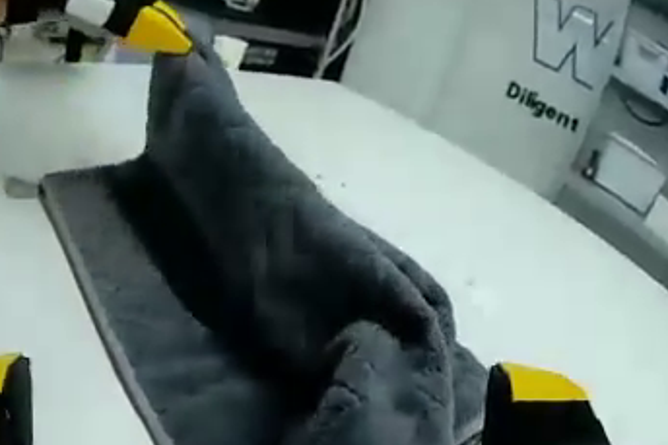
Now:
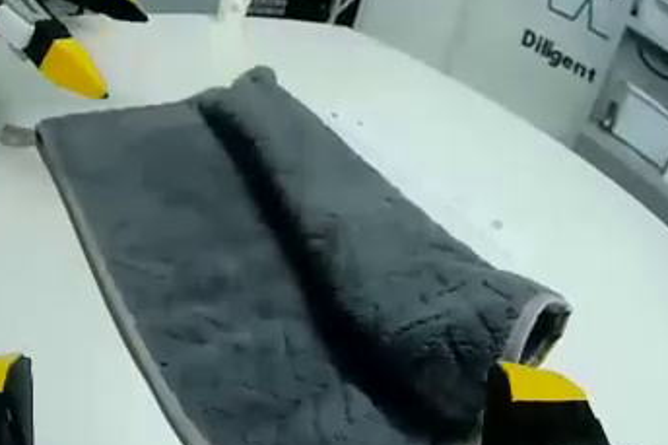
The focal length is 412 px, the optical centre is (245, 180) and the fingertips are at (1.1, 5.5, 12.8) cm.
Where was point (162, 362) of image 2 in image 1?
[159, 410]
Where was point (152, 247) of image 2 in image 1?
[150, 304]
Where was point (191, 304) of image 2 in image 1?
[186, 358]
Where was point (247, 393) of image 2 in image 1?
[237, 440]
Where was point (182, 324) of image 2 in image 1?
[178, 377]
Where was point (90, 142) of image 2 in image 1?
[90, 198]
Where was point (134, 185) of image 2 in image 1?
[133, 243]
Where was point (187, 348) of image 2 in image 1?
[182, 399]
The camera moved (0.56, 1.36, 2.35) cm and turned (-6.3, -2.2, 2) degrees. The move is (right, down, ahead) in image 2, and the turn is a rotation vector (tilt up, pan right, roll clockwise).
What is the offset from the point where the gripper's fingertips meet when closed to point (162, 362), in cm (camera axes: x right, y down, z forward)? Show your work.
In image 1: (159, 410)
Lens distortion: too large to triangulate
Estimated depth ≈ 17.5 cm
Right of the camera ≈ -3.9 cm
Down from the camera ≈ 8.4 cm
From the fingertips = (right, down, depth) − fingertips = (-3.9, 8.4, 17.5) − (1.1, 5.5, 12.8) = (-5.0, 2.9, 4.7) cm
Between the fingers? no
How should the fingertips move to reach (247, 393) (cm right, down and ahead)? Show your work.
In image 1: (237, 440)
Lens distortion: too large to triangulate
Estimated depth ≈ 16.3 cm
Right of the camera ≈ 0.1 cm
Down from the camera ≈ 9.3 cm
From the fingertips = (right, down, depth) − fingertips = (0.1, 9.3, 16.3) − (1.1, 5.5, 12.8) = (-1.0, 3.8, 3.5) cm
Between the fingers? no
